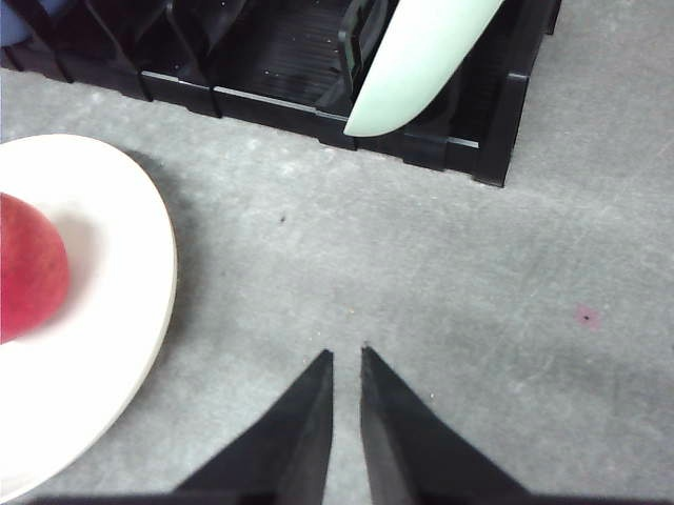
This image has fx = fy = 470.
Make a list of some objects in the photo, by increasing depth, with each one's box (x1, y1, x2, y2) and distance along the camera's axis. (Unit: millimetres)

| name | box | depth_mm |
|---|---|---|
| white plate | [344, 0, 503, 137] | 142 |
| red apple | [0, 193, 70, 344] | 226 |
| white plate | [0, 135, 177, 502] | 246 |
| black dish rack | [1, 0, 561, 186] | 297 |

